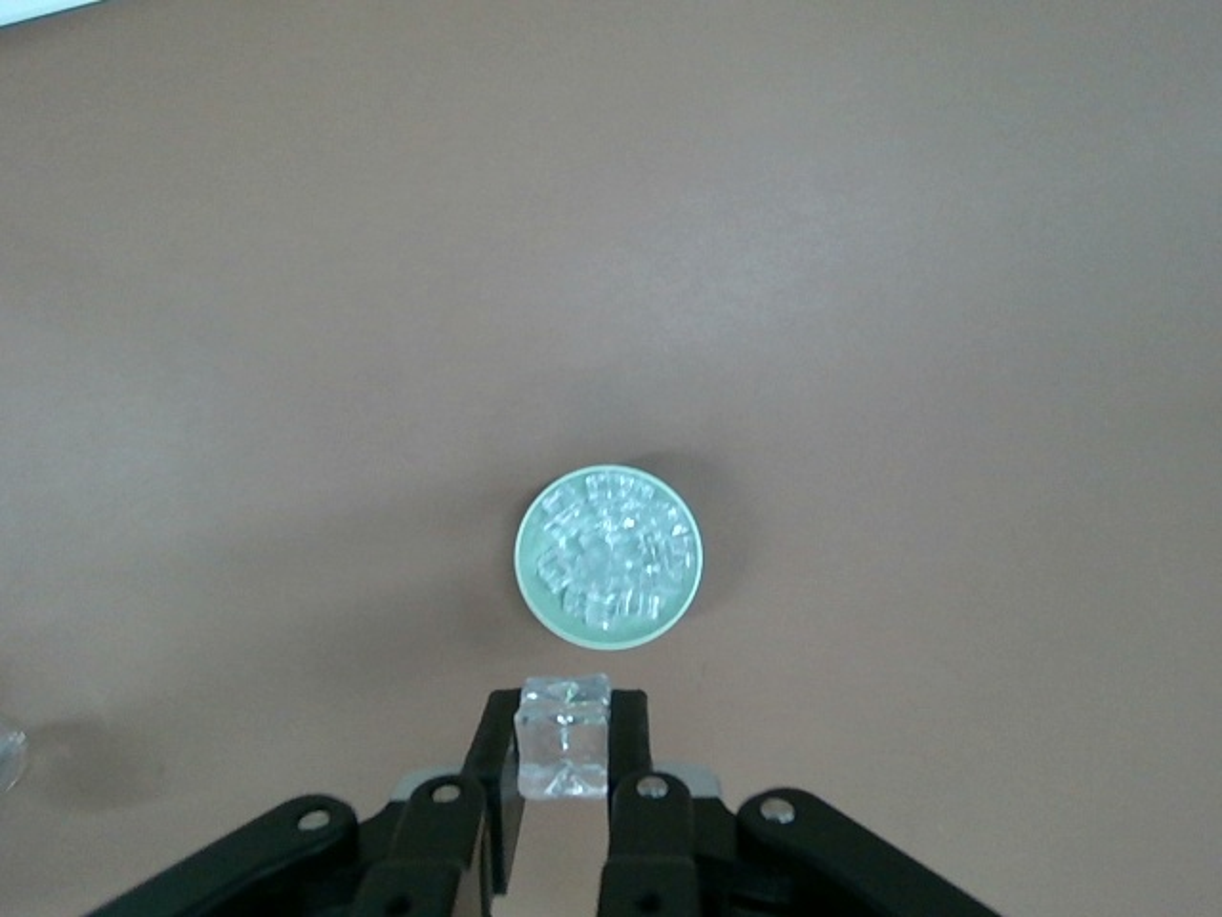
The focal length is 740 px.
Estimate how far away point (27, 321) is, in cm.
56.8
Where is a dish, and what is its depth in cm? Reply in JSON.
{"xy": [524, 554], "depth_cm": 53.3}
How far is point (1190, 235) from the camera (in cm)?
53.8
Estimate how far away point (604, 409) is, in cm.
56.6
